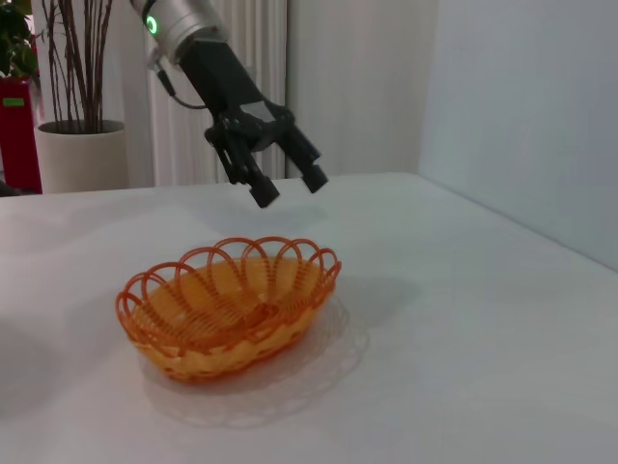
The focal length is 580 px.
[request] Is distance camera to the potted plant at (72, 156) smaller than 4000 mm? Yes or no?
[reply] yes
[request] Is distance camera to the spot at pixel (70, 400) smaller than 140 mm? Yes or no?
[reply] no
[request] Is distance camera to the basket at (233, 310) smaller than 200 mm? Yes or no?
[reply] no
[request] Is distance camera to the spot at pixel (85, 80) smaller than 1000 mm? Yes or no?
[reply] no
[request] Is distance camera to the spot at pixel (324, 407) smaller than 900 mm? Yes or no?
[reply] yes
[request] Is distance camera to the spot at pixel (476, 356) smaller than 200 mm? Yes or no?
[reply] no
